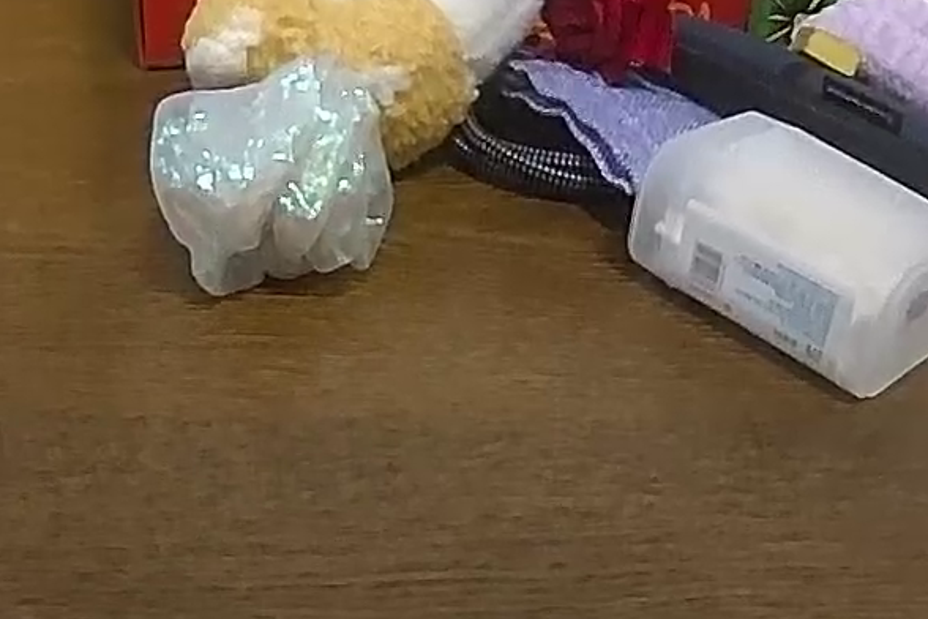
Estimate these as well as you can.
Find the true width of the iridescent pouch located at (269, 182). Use m. Answer in a sentence. Answer: Measured across, the iridescent pouch located at (269, 182) comes to 0.061 metres.
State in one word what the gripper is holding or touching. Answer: Nothing
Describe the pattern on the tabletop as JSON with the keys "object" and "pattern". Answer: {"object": "tabletop", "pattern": "wood grain"}
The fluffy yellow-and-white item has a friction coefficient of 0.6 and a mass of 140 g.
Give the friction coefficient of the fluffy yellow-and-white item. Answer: The fluffy yellow-and-white item has a friction coefficient of 0.6.
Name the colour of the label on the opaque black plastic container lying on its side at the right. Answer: The container is translucent white; its label is pale blue.
Need to know the nearer one: the iridescent pouch located at (269, 182) or the thing located at (845, 119). Answer in a sentence. Answer: Between the iridescent pouch located at (269, 182) and the thing located at (845, 119), the lens is nearest to the iridescent pouch.
